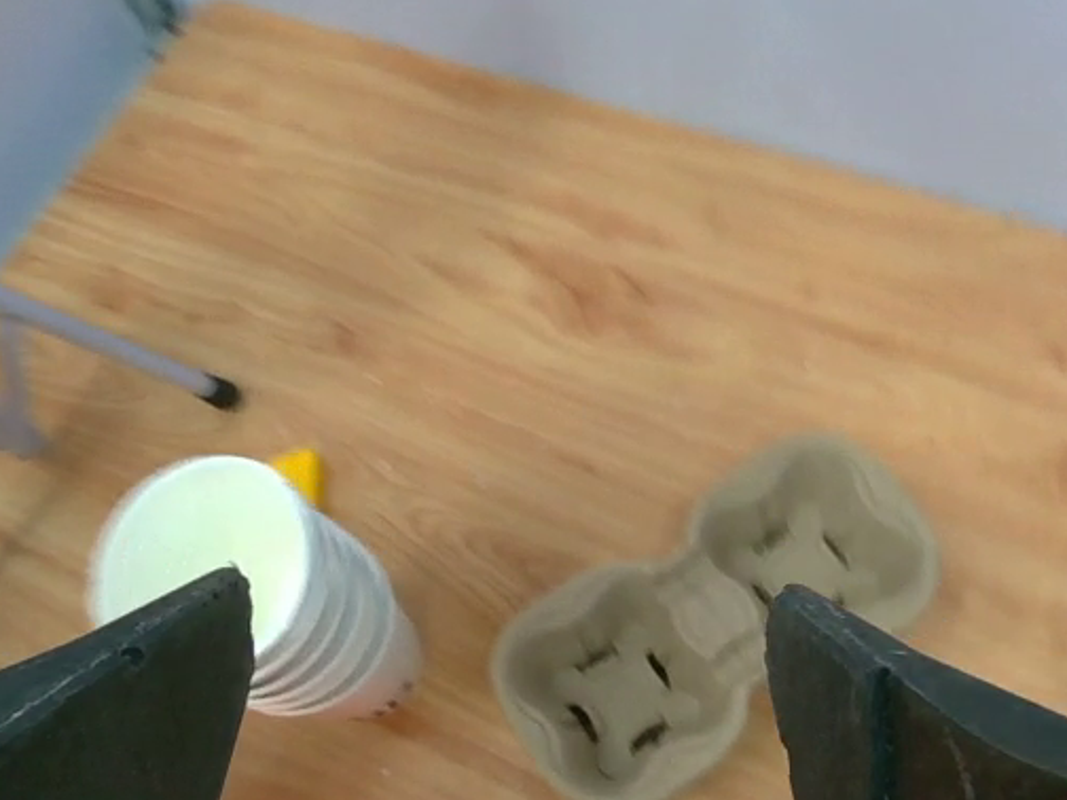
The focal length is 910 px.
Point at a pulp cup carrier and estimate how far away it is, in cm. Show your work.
Pixel: (714, 614)
Edge pixels: (528, 752), (904, 493)
Size in pixels = sqrt((904 - 528)^2 + (752 - 493)^2) = 457 px
Actual size: about 21.7 cm
Distance = focal length * actual size / size in pixels = 910 * 21.7 / 457 = 43.2 cm
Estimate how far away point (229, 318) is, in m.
0.626
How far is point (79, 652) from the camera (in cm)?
10.6
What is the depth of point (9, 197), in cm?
71.9
